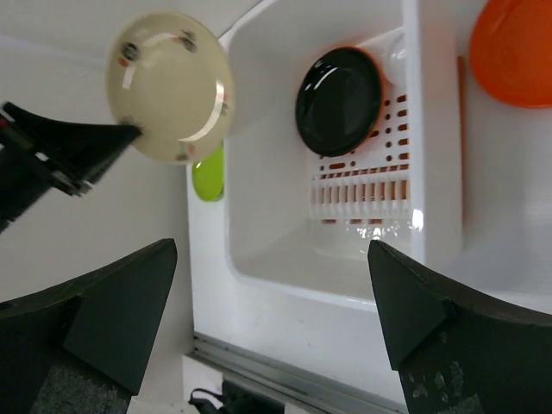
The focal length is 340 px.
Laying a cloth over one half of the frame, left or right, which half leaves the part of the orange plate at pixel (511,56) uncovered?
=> Left
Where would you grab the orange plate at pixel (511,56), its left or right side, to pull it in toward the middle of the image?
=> Left
